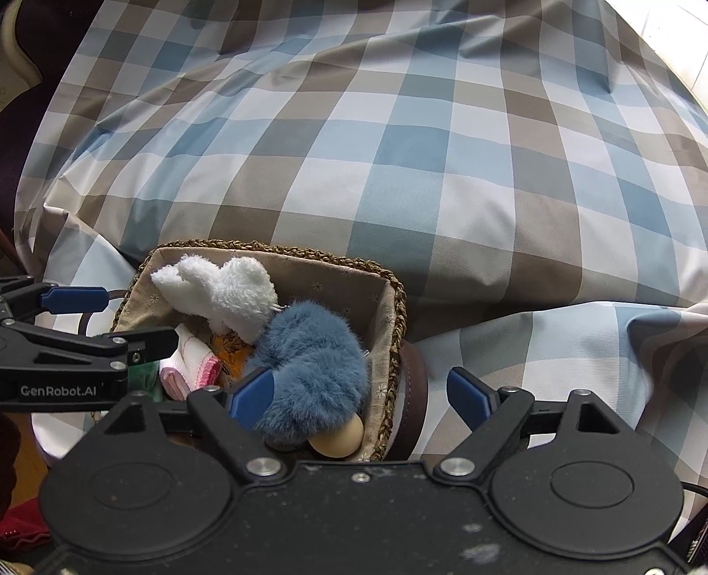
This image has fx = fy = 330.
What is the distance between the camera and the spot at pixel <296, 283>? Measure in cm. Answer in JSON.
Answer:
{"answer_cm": 25.1}
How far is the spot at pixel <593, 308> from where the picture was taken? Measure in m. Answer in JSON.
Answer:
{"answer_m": 0.188}
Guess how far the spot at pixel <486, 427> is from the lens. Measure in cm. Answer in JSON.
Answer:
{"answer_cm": 7.6}
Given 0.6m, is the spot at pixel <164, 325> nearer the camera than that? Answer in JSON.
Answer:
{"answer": true}
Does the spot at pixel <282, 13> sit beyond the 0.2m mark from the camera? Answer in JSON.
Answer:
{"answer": true}
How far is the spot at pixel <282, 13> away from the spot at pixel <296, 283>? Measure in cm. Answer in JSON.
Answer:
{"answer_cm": 53.0}
